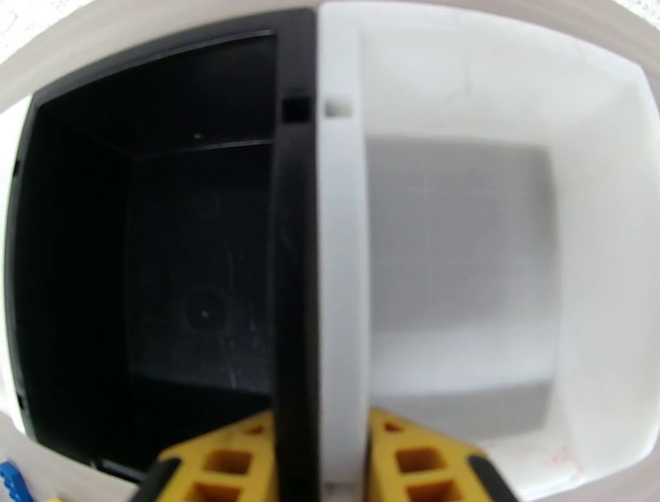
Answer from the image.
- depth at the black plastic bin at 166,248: 15 cm.
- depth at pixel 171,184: 15 cm.
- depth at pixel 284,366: 7 cm.
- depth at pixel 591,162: 11 cm.
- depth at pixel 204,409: 14 cm.
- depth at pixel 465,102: 11 cm.
